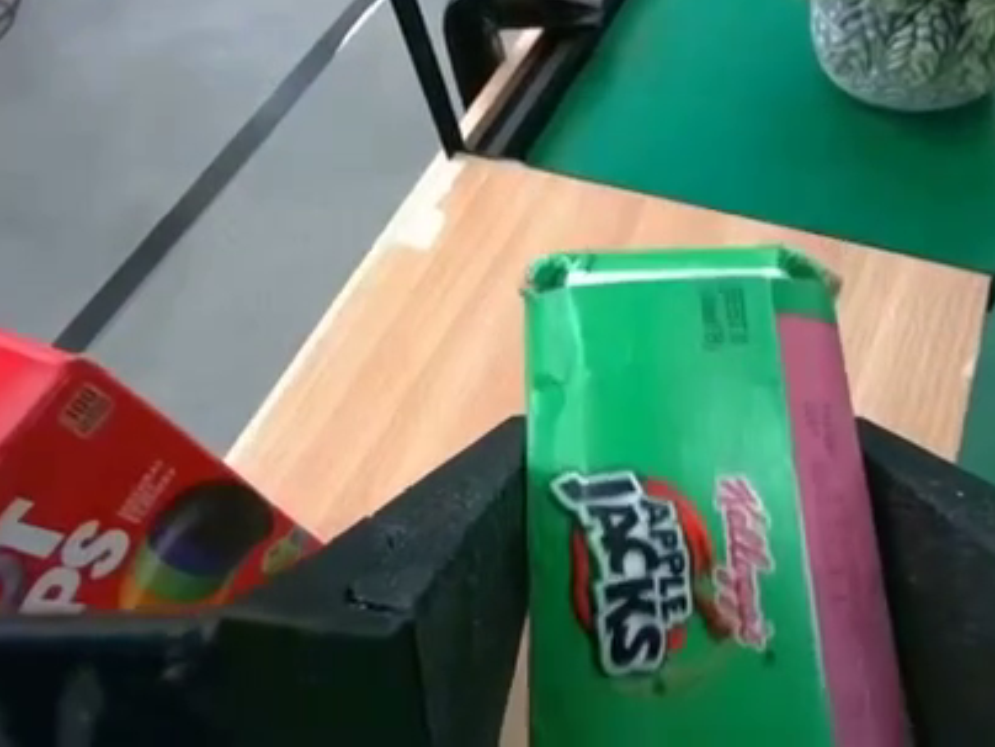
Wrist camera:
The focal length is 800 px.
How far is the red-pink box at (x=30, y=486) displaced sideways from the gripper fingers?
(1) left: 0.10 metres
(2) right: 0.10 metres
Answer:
1
